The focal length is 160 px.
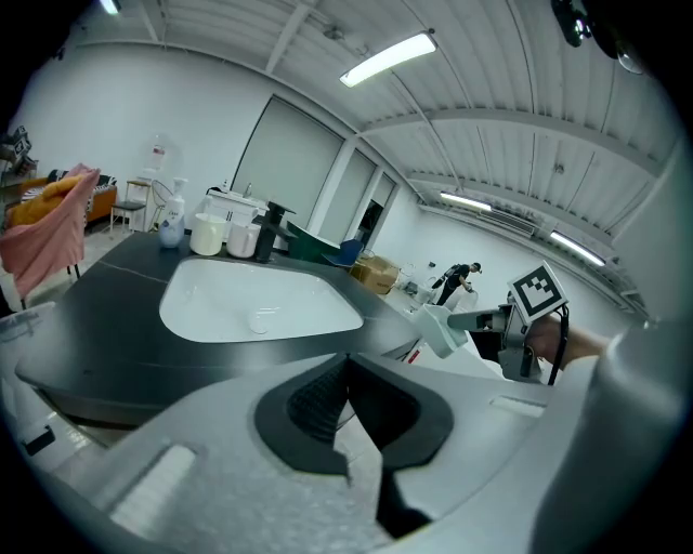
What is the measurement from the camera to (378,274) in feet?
9.719

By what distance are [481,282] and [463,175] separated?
8.361ft

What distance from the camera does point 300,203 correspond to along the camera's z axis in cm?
295.9

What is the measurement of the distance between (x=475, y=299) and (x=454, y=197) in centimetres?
243.4

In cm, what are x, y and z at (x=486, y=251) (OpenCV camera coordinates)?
(352.0, -60.3, 334.6)

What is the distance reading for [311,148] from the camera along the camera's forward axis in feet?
8.333

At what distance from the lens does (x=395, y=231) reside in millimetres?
4490

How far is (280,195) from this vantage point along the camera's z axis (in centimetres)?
266.1

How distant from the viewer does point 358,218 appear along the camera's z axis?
3732 mm

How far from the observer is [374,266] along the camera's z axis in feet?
9.914

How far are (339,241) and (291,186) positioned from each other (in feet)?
5.425

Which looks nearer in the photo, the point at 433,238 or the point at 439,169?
the point at 439,169

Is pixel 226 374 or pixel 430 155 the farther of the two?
pixel 430 155

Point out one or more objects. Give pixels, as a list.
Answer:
- tub [439, 330]

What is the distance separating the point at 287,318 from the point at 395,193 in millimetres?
4476

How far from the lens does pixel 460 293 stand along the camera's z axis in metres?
3.617

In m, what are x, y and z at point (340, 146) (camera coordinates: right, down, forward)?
(-0.119, -2.623, 2.812)

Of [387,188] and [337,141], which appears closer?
[337,141]
